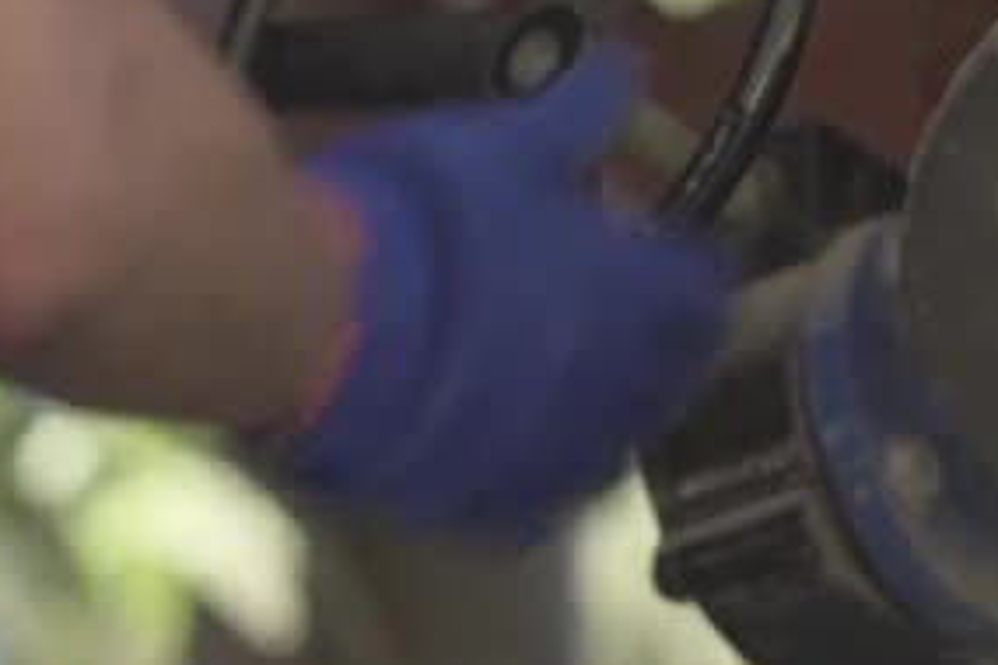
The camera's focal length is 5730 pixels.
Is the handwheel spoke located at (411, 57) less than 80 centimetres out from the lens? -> Nope.
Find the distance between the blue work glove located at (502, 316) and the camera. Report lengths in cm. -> Approx. 149 centimetres.
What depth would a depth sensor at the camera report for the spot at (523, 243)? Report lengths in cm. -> Approx. 150 centimetres.
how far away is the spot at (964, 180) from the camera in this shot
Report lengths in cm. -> Approx. 152 centimetres.
